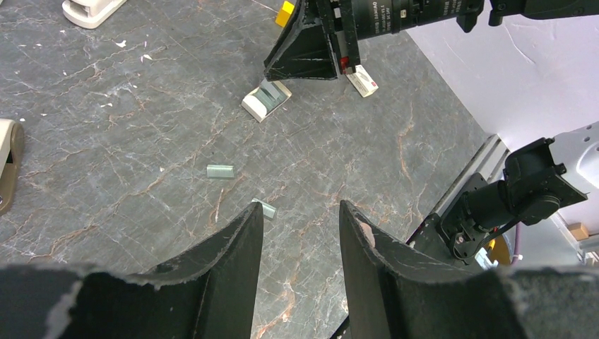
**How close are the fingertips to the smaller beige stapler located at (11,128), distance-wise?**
0.204 m

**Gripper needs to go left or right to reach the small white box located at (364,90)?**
Right

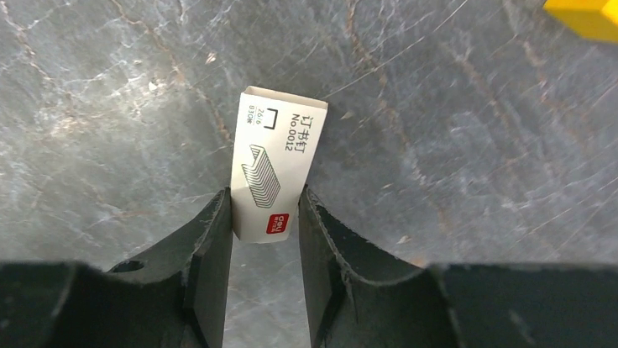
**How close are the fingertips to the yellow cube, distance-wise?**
0.129 m

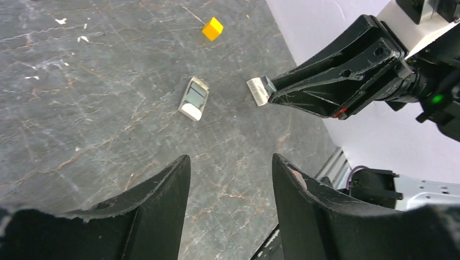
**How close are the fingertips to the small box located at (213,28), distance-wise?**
0.329 m

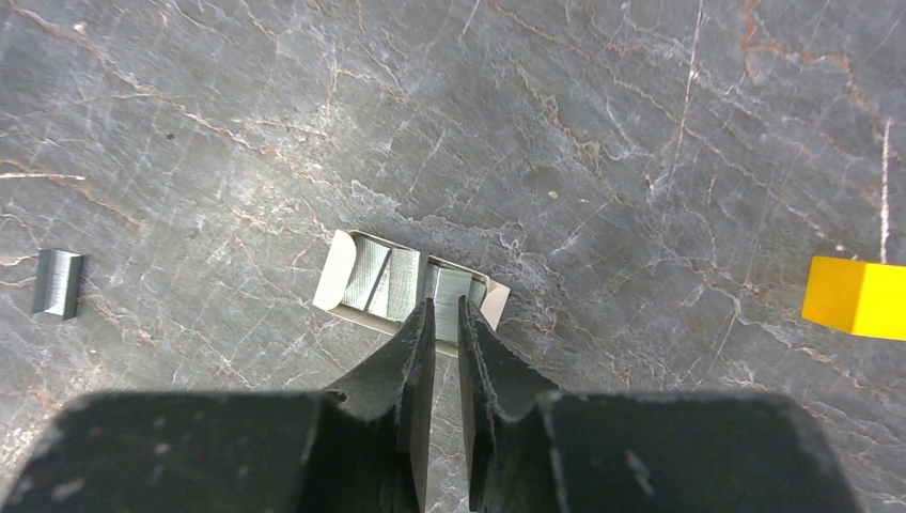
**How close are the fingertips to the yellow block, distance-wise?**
0.142 m

